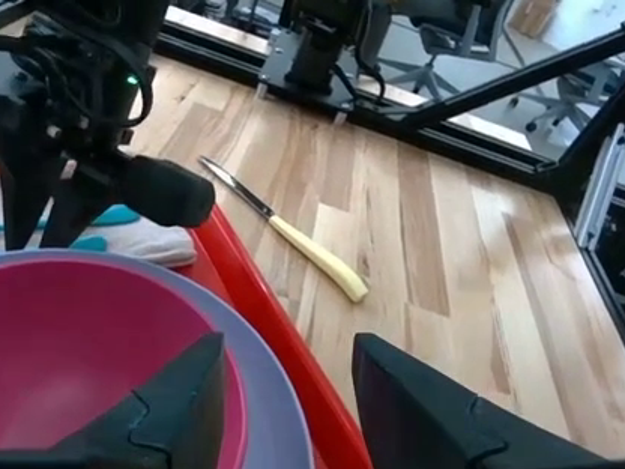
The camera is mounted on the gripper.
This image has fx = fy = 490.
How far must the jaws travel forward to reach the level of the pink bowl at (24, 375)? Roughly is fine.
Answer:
11 cm
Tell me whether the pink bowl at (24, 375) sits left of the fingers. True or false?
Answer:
true
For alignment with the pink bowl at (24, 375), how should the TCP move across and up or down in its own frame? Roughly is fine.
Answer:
12 cm to the left; 7 cm down
